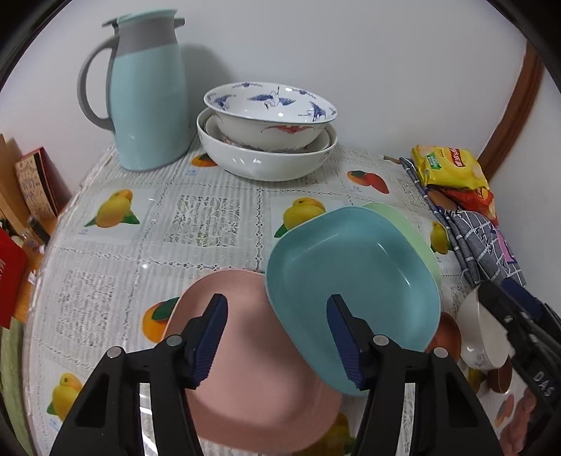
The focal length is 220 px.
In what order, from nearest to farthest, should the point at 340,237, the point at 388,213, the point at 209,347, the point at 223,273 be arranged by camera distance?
the point at 209,347, the point at 223,273, the point at 340,237, the point at 388,213

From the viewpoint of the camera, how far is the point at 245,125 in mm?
204

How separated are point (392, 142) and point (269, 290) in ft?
1.515

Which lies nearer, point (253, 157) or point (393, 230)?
point (393, 230)

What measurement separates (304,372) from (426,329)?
109 millimetres

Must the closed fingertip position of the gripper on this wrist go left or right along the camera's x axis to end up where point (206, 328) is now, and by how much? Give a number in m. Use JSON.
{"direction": "left", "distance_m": 0.029}

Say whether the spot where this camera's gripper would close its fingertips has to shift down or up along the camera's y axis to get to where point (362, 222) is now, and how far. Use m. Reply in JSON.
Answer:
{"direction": "up", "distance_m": 0.056}

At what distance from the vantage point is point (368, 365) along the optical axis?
0.219 feet

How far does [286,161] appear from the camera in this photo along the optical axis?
8.69 inches

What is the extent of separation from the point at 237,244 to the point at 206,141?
0.127 meters

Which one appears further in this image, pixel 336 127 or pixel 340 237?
pixel 336 127

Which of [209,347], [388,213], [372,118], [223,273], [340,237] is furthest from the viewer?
[372,118]

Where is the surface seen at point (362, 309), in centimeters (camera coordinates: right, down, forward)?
(7.3, 5.6, 16.9)

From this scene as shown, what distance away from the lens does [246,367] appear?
0.153 meters

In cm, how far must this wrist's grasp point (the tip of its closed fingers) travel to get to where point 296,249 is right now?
5.6

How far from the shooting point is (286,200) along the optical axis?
262 mm

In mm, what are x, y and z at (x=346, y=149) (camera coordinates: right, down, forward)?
(140, -192, 389)

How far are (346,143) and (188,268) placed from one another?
0.394m

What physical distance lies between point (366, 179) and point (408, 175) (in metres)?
0.150

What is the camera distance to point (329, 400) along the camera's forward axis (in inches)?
5.20

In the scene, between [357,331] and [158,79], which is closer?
[357,331]

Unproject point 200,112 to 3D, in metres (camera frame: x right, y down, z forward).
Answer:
(-0.140, -0.243, 0.326)

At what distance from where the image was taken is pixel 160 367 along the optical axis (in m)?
0.057

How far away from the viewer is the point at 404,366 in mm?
58

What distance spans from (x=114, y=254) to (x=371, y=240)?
0.270 metres

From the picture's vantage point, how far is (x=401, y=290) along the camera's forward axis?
0.577 feet

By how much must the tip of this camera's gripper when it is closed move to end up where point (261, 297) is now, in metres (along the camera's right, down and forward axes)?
(-0.013, 0.011, 0.048)
